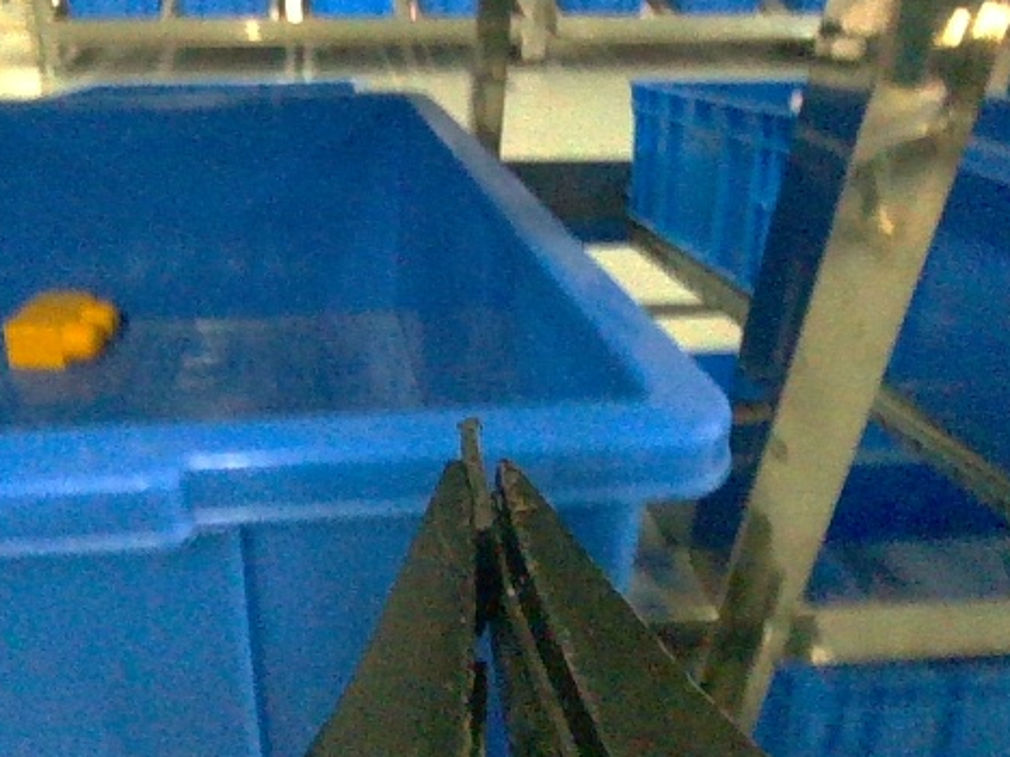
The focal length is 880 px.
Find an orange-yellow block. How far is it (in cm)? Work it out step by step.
Location: (61, 329)
Opposite edges: (3, 330), (120, 330)
Apparent size = 120 - 3 = 117 px
Actual size: about 7.6 cm
Depth = focal length * actual size / apparent size = 880 * 7.6 / 117 = 57.2 cm
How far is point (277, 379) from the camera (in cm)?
57.1
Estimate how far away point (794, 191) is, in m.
0.311
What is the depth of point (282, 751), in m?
0.221
